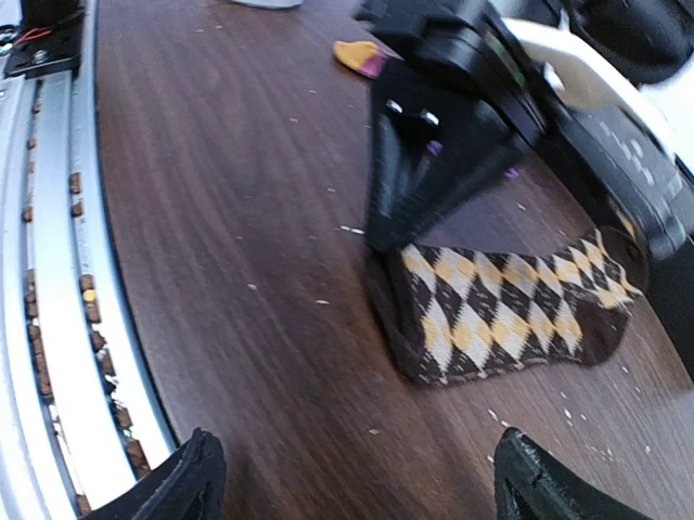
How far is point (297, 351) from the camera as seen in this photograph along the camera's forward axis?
157 mm

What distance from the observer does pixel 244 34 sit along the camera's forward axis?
0.308m

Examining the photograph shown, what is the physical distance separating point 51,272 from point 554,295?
29.4 centimetres

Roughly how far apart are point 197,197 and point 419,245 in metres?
0.125

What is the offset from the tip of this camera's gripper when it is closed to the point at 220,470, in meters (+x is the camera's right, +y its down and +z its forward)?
(-0.042, 0.010, 0.002)

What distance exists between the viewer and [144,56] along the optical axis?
9.53 inches

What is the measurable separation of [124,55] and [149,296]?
9.08 inches

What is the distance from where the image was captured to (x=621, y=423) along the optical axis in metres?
0.191

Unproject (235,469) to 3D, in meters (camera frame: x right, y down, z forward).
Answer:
(-0.045, 0.081, 0.120)

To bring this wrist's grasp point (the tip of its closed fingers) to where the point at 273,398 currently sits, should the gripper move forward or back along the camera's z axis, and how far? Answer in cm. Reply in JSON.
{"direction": "forward", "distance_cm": 4.9}

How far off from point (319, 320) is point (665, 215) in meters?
0.144

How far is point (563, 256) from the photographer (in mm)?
264

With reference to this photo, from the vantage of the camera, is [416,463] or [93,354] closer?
[93,354]

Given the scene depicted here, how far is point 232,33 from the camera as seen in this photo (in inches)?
11.89

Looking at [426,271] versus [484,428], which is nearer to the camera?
[484,428]

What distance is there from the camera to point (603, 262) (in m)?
0.279

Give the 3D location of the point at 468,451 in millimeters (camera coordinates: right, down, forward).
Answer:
(56, 92, 153)

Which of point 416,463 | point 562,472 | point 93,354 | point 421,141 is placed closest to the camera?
point 562,472

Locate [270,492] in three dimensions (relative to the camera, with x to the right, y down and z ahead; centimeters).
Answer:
(-3.1, 9.0, 11.9)

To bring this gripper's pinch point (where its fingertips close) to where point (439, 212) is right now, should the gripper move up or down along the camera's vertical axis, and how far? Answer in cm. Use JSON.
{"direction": "up", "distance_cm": 7.4}

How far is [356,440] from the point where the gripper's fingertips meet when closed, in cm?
5.4

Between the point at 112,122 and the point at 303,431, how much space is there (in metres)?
0.216

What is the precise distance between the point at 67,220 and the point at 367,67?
0.285m

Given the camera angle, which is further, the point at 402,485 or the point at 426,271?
the point at 426,271

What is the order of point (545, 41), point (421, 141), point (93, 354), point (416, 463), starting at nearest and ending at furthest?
point (545, 41), point (93, 354), point (416, 463), point (421, 141)

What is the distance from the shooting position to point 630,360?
23.0 cm

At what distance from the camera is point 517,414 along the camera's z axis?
0.172 m
